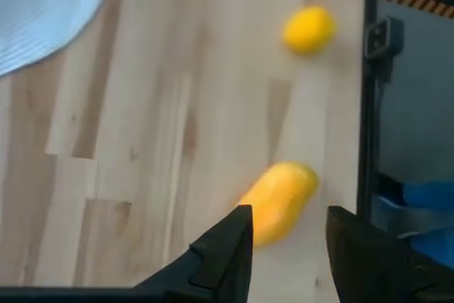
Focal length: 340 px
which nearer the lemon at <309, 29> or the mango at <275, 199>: the mango
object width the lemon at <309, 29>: 6.2 cm
